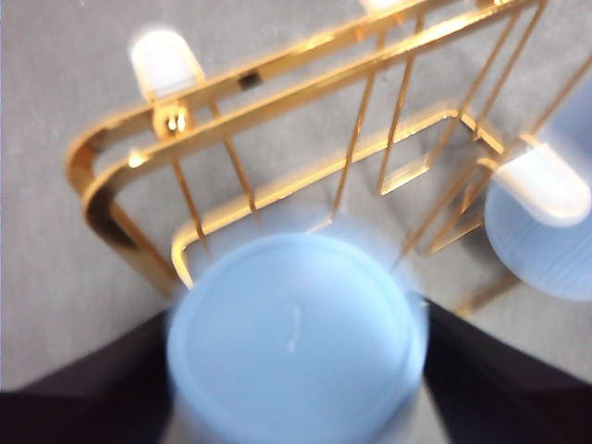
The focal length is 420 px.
the cup located at [297, 338] z distance from camera (millimetres) ... 88
further back: the surface at [196, 173] or the surface at [204, 333] ... surface at [196, 173]
measured depth of the surface at [337, 158] (millimetres) ... 300
the surface at [144, 339] depth estimate (millimetres) ... 100
line length the surface at [339, 123] to the cup located at [297, 338] (millimetres) ... 249
closest between the surface at [146, 346] and the surface at [339, 123] ... surface at [146, 346]
